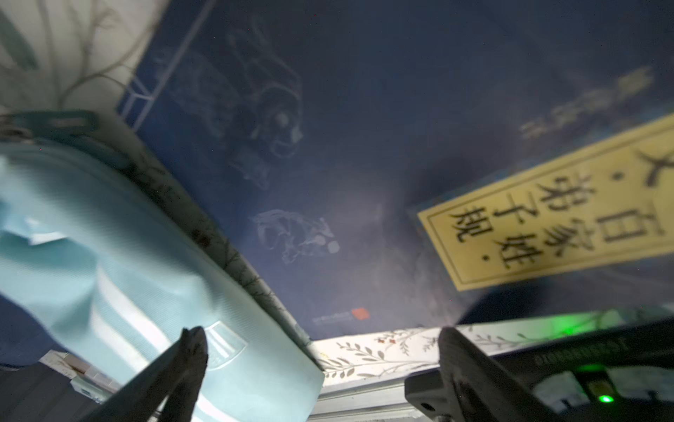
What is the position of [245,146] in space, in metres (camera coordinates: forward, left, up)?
(0.081, 0.027, 0.019)

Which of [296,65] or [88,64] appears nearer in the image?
[296,65]

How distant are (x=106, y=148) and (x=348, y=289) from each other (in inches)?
4.91

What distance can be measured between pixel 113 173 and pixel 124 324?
0.223ft

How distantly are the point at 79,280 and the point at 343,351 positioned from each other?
15.2cm

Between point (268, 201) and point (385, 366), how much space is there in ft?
0.445

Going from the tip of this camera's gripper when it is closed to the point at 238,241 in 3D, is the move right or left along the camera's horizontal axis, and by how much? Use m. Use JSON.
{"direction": "left", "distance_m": 0.038}

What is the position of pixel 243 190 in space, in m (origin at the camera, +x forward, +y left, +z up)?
(0.092, 0.031, 0.005)

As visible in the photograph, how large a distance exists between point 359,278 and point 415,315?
2.6 centimetres

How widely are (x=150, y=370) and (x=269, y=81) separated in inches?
3.38

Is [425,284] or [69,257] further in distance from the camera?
[69,257]

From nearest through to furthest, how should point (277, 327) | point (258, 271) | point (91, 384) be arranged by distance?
point (258, 271) → point (277, 327) → point (91, 384)

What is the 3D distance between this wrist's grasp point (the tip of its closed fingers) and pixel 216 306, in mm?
51

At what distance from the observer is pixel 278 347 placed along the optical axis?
5.52 inches

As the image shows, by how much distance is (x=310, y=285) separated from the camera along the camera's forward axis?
106 mm

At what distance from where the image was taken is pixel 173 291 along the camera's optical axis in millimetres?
106

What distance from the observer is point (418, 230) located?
3.03 inches

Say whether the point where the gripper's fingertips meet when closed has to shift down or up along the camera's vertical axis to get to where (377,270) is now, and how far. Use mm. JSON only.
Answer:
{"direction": "up", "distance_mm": 27}

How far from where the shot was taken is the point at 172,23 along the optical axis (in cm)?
6.8

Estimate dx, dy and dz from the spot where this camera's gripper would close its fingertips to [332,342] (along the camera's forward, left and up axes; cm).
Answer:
(6.2, -0.6, -3.4)

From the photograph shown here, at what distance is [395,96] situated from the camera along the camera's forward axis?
0.061 m

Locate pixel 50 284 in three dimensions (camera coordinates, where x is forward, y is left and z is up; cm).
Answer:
(11.5, 13.3, -3.6)

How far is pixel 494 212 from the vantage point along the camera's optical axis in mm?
66

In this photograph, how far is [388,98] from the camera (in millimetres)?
61

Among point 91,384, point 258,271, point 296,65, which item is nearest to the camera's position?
point 296,65

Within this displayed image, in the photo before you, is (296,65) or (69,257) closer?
(296,65)

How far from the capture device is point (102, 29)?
0.277 ft
